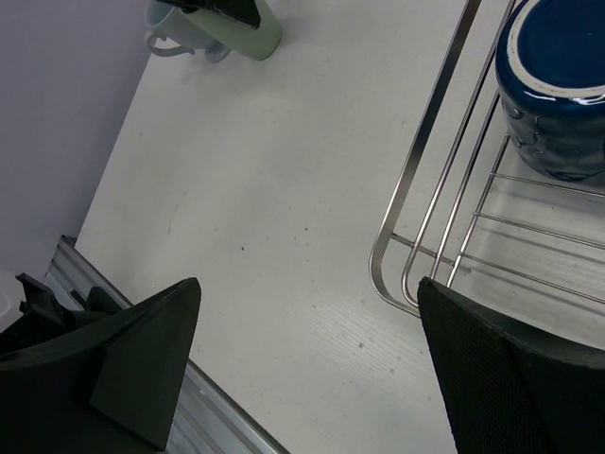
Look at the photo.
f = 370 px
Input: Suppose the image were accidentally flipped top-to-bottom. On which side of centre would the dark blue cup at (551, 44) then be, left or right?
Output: right
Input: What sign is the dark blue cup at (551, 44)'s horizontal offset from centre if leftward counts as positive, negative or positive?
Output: negative
